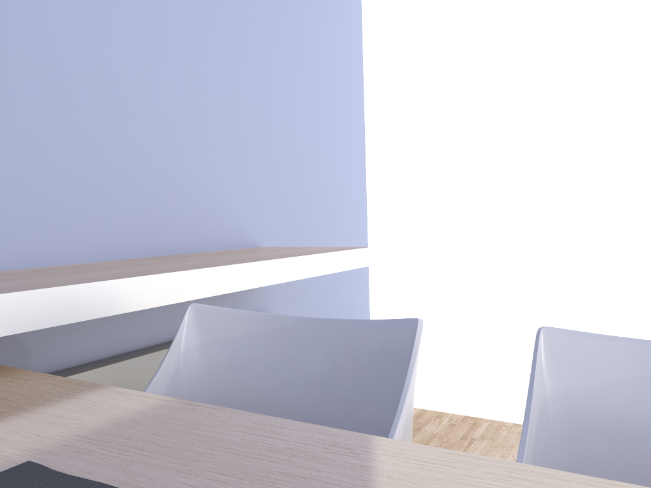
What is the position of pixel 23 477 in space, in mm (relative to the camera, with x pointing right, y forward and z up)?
(-256, 478, -198)

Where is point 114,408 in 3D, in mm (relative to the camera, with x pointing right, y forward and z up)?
(-248, 664, -194)

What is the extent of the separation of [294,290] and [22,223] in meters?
1.15

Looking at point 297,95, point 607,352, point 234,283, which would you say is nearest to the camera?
point 607,352

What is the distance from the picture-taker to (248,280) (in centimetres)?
130

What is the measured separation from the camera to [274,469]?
0.49 m

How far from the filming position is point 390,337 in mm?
823

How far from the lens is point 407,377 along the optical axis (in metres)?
0.74

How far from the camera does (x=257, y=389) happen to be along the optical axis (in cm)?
96

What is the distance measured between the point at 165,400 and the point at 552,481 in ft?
1.46

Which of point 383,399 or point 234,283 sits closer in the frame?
point 383,399

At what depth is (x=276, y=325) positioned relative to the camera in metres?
0.97

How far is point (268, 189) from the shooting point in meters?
2.13

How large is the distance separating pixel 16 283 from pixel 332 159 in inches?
68.1

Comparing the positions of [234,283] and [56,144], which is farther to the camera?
[56,144]

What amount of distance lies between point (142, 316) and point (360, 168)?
4.87 feet

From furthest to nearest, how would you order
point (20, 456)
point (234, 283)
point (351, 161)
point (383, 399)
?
point (351, 161) > point (234, 283) > point (383, 399) > point (20, 456)

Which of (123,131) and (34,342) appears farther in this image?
(123,131)

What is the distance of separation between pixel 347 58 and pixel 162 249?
1461 mm

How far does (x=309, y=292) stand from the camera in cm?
238

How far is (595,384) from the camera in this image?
2.24 ft

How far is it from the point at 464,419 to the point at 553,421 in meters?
2.04

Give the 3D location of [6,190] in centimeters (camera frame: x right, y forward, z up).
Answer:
(-72, 128, 12)
